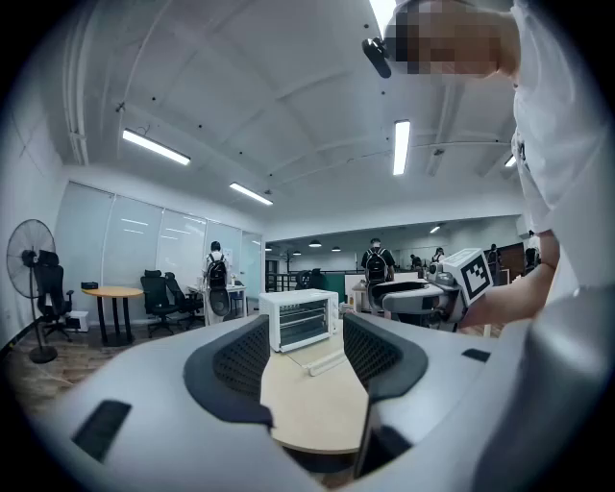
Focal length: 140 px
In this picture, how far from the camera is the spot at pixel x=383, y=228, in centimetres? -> 344 centimetres.
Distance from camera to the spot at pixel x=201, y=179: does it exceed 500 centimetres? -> No.
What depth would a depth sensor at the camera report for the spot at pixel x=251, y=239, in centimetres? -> 489 centimetres.
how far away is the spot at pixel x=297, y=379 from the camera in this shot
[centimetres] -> 44 centimetres.
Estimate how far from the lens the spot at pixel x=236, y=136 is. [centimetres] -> 252 centimetres.
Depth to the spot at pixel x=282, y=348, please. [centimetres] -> 62 centimetres.
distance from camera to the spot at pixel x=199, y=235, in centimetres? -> 322 centimetres.
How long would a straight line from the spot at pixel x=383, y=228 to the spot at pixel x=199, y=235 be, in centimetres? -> 476 centimetres.
